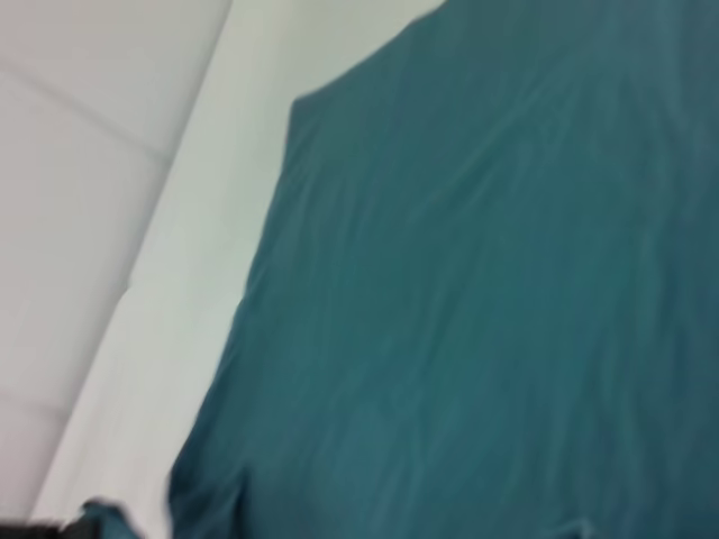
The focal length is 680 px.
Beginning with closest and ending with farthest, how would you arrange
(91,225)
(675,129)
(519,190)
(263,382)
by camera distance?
(675,129) → (519,190) → (263,382) → (91,225)

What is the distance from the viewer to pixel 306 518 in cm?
44.4

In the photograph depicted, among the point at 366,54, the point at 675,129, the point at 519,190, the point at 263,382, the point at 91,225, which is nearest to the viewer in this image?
the point at 675,129

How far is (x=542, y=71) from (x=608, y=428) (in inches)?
10.02

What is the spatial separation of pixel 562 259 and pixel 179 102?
2.710ft

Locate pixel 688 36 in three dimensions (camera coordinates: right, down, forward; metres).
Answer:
(0.177, -0.130, 0.378)

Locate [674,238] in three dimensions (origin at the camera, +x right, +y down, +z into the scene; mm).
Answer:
(146, -16, 326)

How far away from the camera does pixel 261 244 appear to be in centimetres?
67.0

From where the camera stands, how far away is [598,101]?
16.05 inches

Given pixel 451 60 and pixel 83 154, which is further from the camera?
pixel 83 154

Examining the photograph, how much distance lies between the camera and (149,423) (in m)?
0.688

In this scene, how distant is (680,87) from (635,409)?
6.99 inches

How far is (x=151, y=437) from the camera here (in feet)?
2.207

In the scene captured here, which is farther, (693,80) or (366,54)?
(366,54)

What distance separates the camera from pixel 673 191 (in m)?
0.338

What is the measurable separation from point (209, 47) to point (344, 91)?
0.514 metres

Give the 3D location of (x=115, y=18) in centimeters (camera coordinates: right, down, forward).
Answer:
(-36.4, -36.8, 99.7)

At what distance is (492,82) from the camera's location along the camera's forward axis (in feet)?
1.629

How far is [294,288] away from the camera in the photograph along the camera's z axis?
58.5 centimetres

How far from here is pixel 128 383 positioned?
2.542 feet

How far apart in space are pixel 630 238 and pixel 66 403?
0.777 meters

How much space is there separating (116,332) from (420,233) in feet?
1.797

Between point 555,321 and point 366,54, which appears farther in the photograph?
point 366,54
